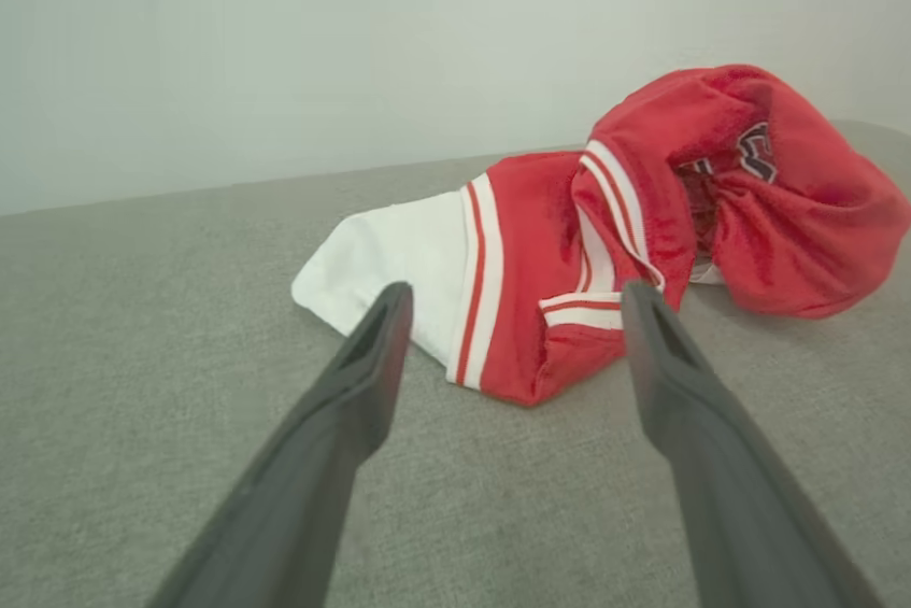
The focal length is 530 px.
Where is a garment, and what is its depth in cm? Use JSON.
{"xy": [715, 189], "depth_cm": 28.2}
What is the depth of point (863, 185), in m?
0.222
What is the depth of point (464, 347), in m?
0.224
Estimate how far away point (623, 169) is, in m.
0.281
